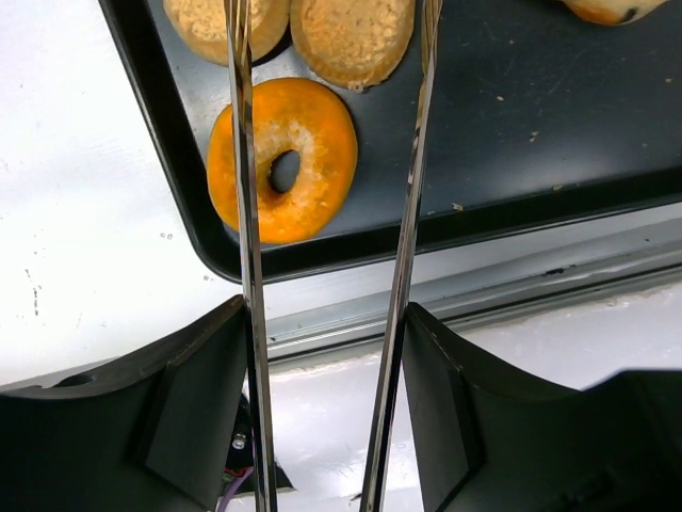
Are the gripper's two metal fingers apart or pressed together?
Apart

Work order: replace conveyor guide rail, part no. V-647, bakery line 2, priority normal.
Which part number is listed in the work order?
V-647

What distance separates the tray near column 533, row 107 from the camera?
248 millimeters

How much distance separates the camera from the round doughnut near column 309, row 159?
234 millimeters

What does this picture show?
A two-fingered gripper with thin metal fingers reaches over a dark tray holding a ring-shaped doughnut and other round baked-looking items on a white surface.

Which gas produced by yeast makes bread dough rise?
Yeast makes dough rise by producing carbon dioxide.

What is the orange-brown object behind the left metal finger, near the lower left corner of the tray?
It is a ring-shaped doughnut with a hole in the middle.

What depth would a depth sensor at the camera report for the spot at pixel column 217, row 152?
233 millimeters

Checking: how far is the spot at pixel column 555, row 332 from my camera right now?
297 millimeters

